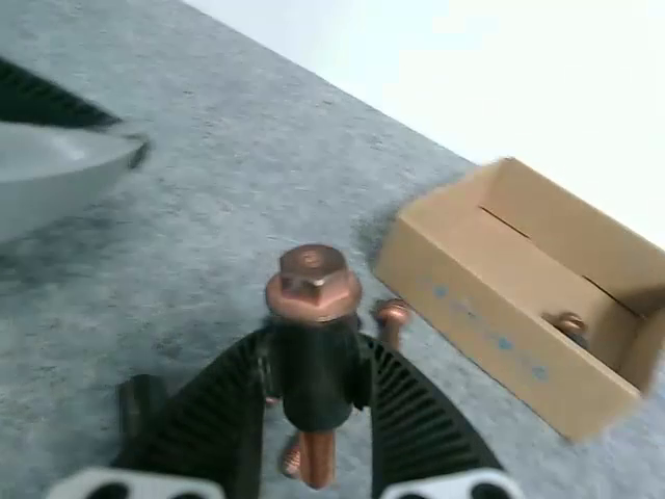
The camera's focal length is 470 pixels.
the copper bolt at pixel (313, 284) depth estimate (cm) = 10.2
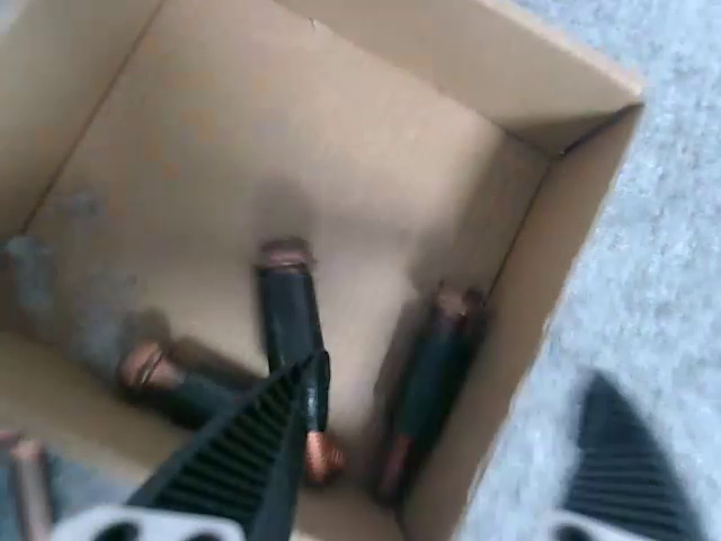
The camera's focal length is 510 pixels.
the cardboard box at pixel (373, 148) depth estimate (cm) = 18.6
